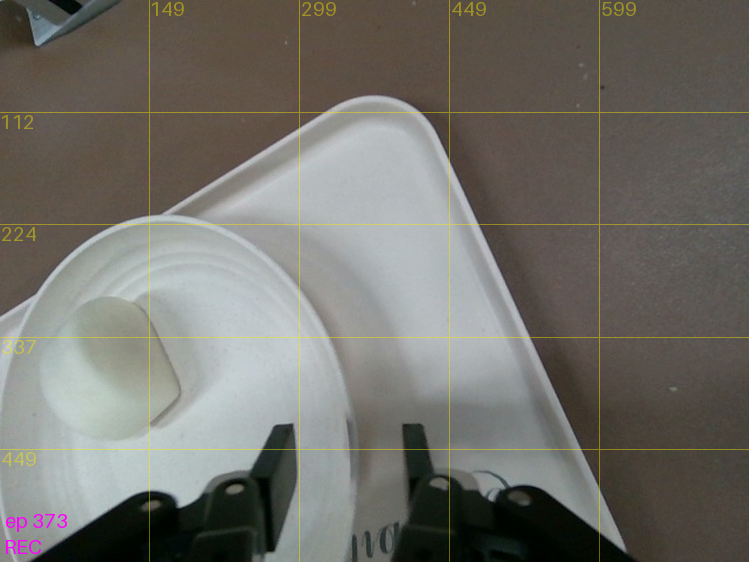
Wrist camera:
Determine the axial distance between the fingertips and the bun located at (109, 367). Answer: 3.3 cm
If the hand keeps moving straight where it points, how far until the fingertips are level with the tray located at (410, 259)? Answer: 2.7 cm
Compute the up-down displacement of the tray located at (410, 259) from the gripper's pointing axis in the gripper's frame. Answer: 6.7 cm up
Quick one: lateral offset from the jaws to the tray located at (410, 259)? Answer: 2.4 cm right
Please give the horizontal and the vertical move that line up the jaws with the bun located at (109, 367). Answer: 10.4 cm left / 2.0 cm up
